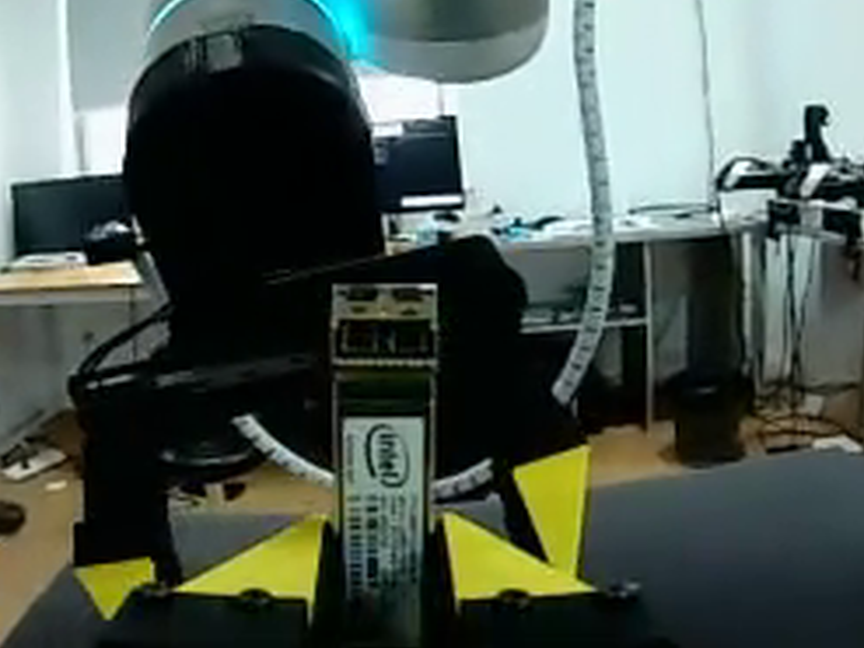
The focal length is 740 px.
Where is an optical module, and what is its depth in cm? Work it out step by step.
Position in the image: (383, 387)
Edges: (337, 467), (432, 467)
Apparent span = 432 − 337 = 95 px
Real span ≈ 1.5 cm
Distance = focal length × real span ÷ apparent span = 740 × 1.5 ÷ 95 = 11.7 cm
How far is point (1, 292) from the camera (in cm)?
238.9
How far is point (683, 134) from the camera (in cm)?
282.4
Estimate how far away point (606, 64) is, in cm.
284.0
